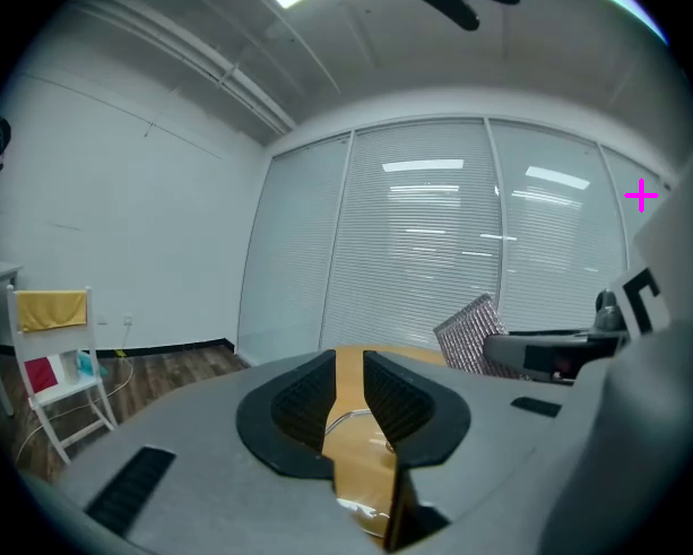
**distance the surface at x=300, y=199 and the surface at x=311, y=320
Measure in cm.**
Around 103 cm.

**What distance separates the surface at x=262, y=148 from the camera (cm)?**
Around 170 cm.

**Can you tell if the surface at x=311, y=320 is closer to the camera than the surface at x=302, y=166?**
Yes.

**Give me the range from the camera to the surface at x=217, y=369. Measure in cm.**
Around 127 cm.

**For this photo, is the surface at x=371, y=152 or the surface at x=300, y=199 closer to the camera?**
The surface at x=371, y=152.

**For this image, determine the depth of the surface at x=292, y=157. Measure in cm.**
Around 152 cm.

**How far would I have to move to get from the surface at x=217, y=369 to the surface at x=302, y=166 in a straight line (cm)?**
Around 207 cm.

